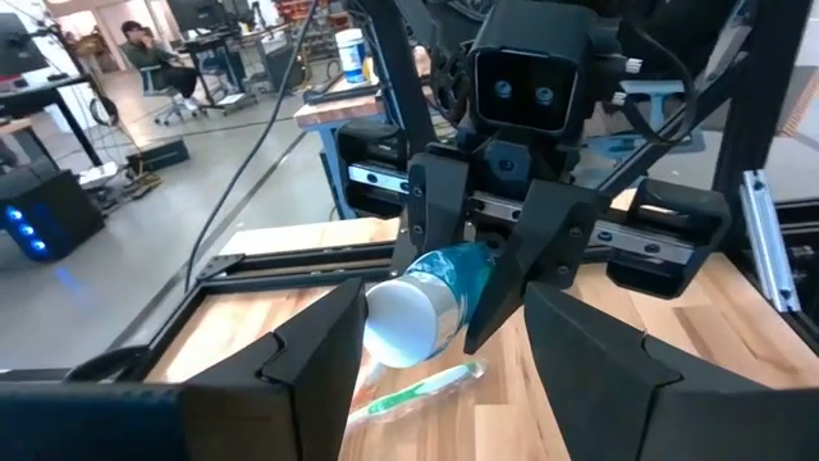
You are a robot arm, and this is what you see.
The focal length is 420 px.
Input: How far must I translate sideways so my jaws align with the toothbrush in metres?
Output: left 0.018 metres
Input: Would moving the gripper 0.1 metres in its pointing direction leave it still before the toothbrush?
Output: yes
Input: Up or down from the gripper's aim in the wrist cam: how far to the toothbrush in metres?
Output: down 0.239 metres
